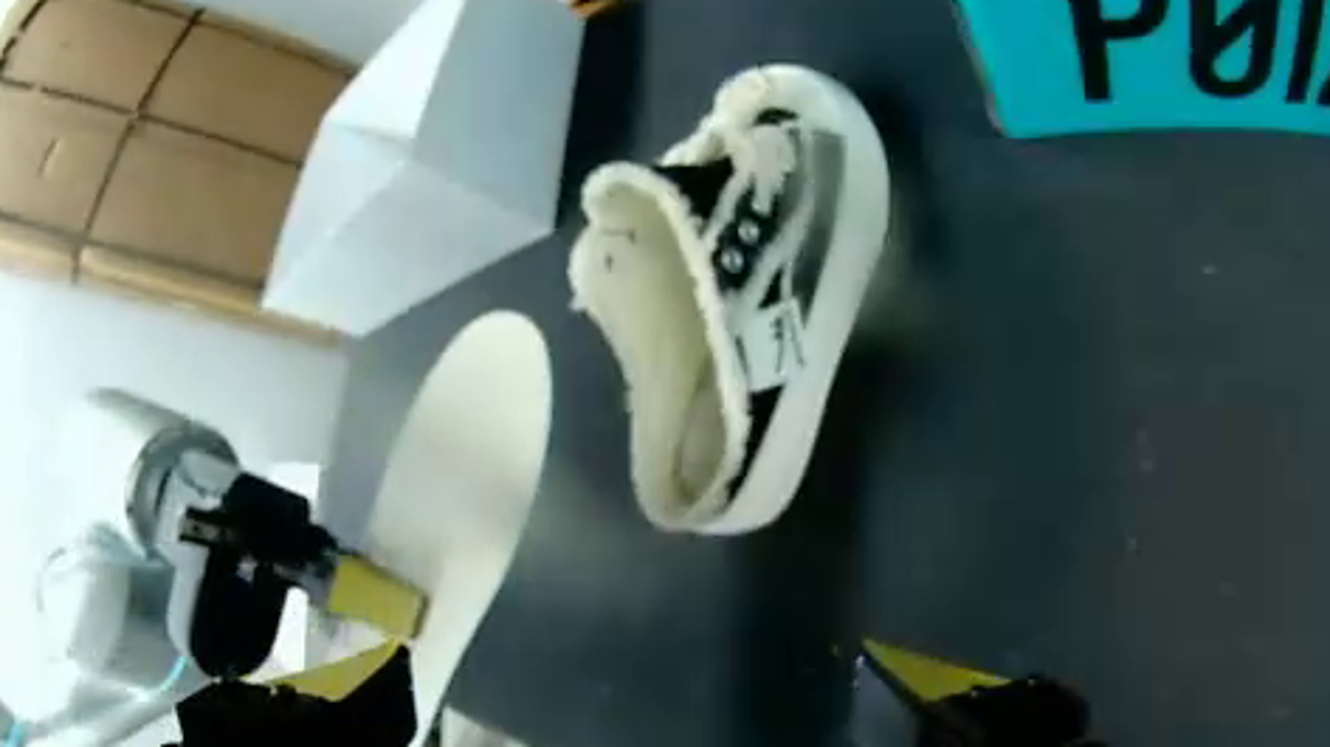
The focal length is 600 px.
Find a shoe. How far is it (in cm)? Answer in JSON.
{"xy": [734, 328], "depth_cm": 23.2}
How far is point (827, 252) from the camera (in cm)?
25.6
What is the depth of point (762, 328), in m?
0.24
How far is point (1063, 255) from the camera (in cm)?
21.3
